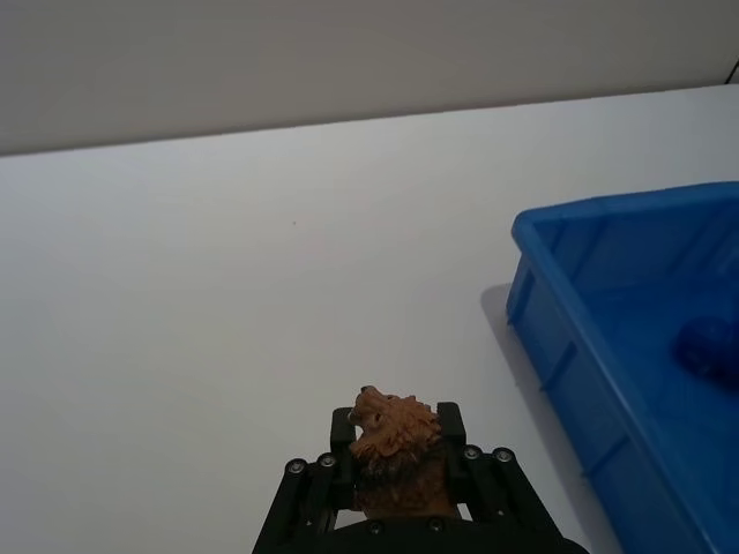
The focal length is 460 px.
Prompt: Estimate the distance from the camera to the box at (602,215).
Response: 9.1 inches

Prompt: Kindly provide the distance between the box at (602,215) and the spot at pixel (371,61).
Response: 10.5 inches

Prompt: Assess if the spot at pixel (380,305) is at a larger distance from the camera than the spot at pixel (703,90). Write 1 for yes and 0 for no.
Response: 0

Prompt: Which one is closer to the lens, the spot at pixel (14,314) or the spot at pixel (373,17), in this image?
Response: the spot at pixel (14,314)

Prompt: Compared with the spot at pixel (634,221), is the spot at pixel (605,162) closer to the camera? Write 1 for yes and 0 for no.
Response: 0

